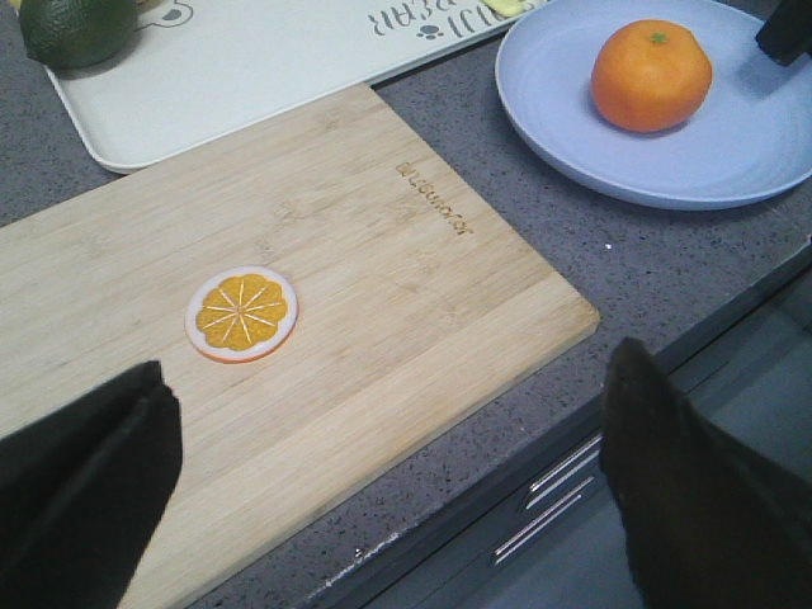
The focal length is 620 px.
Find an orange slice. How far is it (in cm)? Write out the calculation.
Position in the image: (241, 314)
Edge pixels: (190, 340), (292, 289)
Span in pixels = √((292 - 190)² + (340 - 289)²) = 114 px
True span ≈ 5.7 cm
Depth = focal length · true span / span in pixels = 620 · 5.7 / 114 = 31.0 cm
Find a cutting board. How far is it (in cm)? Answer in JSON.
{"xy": [429, 307], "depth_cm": 33.4}
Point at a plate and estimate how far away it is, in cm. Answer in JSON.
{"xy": [742, 151], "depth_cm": 41.2}
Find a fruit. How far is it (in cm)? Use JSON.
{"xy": [66, 32], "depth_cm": 42.9}
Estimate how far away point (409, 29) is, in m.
0.500
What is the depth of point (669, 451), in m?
0.086
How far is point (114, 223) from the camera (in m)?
0.364
